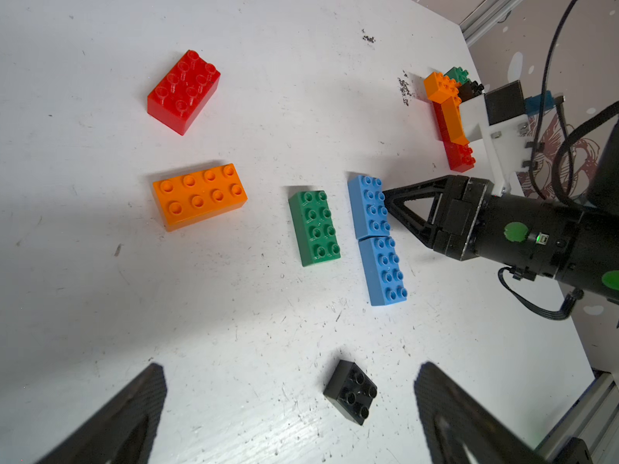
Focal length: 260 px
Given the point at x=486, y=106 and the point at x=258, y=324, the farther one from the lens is the point at x=486, y=106.
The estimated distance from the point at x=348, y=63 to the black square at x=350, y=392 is 14.6 inches.
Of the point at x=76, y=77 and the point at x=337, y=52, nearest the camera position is the point at x=76, y=77.
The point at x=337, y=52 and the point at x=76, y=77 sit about 11.9 inches from each other.
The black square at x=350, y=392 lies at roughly 8.3 inches from the camera.
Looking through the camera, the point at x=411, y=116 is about 16.1 inches away.
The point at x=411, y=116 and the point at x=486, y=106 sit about 6.9 inches from each other.
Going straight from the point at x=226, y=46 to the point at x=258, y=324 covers 10.3 inches.
